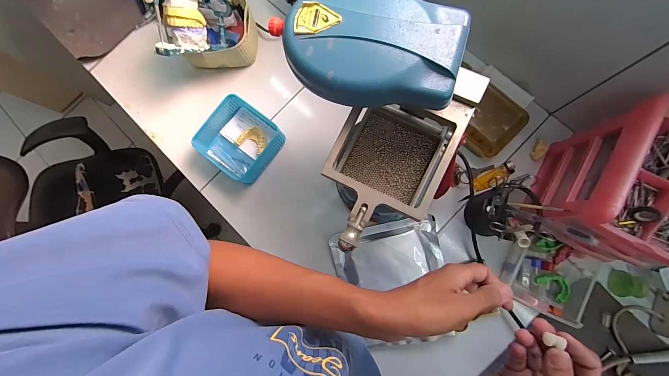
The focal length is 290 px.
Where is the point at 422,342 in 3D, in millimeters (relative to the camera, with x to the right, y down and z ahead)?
(156, 275, 518)

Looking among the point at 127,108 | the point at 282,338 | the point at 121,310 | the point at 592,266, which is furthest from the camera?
the point at 127,108

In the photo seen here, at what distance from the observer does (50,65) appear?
126.9cm

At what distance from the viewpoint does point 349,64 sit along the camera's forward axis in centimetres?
30.5

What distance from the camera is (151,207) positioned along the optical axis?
0.253 m

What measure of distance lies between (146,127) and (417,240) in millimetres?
616

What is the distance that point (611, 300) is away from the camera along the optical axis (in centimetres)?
50.0

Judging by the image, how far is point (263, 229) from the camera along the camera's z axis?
0.608 m

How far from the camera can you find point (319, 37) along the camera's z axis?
310 mm

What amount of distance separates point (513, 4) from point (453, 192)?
1.447ft

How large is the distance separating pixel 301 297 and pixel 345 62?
242mm

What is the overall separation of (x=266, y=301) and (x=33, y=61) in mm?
1611

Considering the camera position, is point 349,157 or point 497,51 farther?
point 497,51

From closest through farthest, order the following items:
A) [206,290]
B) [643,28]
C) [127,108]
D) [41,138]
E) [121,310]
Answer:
[121,310] → [206,290] → [643,28] → [127,108] → [41,138]

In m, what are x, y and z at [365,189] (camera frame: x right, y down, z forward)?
(0.037, 0.002, 0.351)

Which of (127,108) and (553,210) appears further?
(127,108)

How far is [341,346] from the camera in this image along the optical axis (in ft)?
0.985

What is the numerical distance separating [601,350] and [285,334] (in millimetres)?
577

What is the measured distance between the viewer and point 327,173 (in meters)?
0.354

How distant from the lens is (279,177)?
24.12 inches

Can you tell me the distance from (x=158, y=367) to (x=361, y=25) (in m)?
0.326

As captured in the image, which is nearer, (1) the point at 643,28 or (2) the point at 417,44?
(2) the point at 417,44

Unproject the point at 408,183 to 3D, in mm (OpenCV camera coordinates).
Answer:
(104, -6, 411)
